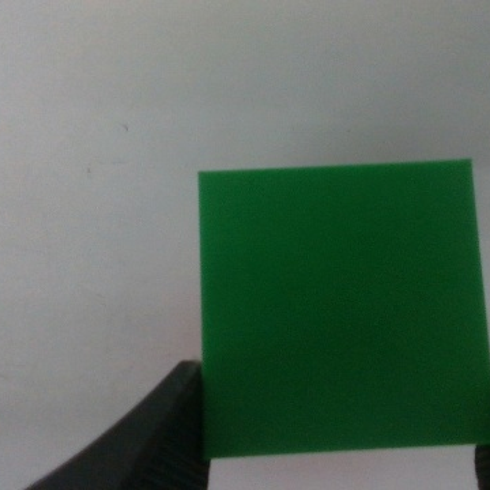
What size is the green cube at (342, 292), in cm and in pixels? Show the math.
Real size ≈ 4.9 cm
Edges: (336, 166), (350, 447)
Size in pixels = √((350 - 336)² + (447 - 166)²) = 281 px
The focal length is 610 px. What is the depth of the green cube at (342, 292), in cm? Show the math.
Depth = focal length × real size / size in pixels = 610 × 4.9 / 281 = 10.6 cm
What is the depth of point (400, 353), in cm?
10.6
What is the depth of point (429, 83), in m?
0.230
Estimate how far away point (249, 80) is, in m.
0.225
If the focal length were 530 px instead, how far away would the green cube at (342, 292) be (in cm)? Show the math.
Depth = focal length × real size / size in pixels = 530 × 4.9 / 281 = 9.2 cm
